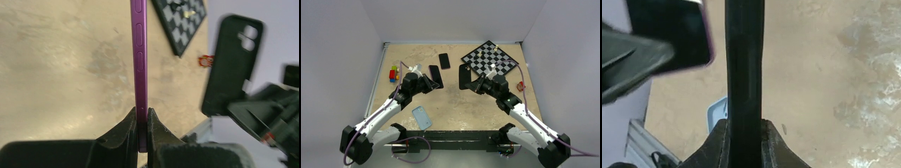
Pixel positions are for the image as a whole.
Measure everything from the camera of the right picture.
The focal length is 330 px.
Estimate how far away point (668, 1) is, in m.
0.280
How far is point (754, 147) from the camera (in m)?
0.114
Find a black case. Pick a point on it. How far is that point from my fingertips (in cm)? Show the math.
Where the fingertips would meet: at (746, 145), depth ≈ 14.8 cm
Black case: at (745, 15), depth ≈ 10.7 cm
Ahead = object depth - fingertip depth = 10.7 - 14.8 = -4.1 cm
Right of the fingertips ≈ 0.0 cm
Down from the fingertips ≈ -4.9 cm
Distance = √(ahead² + right² + down²) = √((-4.1)² + 0.0² + (-4.9)²) = 6.4 cm
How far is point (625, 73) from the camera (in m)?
0.285
